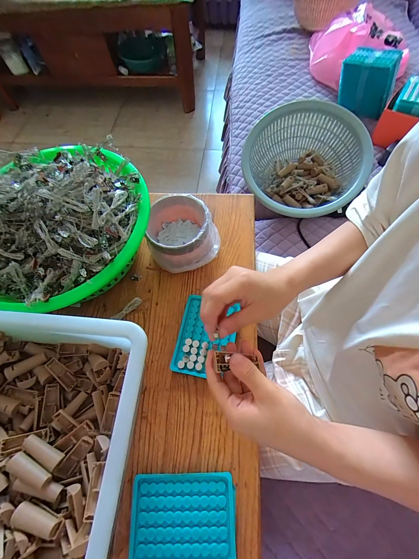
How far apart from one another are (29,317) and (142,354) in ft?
0.55

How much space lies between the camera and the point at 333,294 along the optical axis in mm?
347

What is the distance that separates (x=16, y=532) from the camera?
0.818 ft

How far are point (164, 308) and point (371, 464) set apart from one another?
1.130 ft

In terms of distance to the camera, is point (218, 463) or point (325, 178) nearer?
point (218, 463)

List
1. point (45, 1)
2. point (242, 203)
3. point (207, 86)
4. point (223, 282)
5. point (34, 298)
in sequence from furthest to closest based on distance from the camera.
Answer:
point (207, 86) → point (45, 1) → point (242, 203) → point (34, 298) → point (223, 282)

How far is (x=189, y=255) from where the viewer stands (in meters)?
0.43

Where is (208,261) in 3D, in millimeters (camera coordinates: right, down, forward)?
(-2, -35, 471)

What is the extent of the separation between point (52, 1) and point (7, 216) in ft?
4.82

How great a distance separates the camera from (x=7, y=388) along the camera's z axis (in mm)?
338

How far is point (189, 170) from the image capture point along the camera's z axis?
1.35 m

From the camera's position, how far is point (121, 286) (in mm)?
463

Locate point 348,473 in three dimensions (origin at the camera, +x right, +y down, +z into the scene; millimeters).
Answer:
(119, 167, 210)

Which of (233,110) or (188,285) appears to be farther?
(233,110)

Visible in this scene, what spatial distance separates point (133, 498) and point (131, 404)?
6.17 inches

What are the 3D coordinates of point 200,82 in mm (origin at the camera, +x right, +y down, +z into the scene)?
(-58, -1287, 1600)

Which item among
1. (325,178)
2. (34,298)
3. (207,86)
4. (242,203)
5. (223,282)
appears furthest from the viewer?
(207,86)

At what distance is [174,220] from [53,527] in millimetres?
457

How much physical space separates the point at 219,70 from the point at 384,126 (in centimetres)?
156.0

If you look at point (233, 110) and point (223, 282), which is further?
point (233, 110)

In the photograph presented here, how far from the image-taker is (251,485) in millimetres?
336

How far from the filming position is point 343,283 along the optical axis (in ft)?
1.08

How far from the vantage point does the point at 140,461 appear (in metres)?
0.35
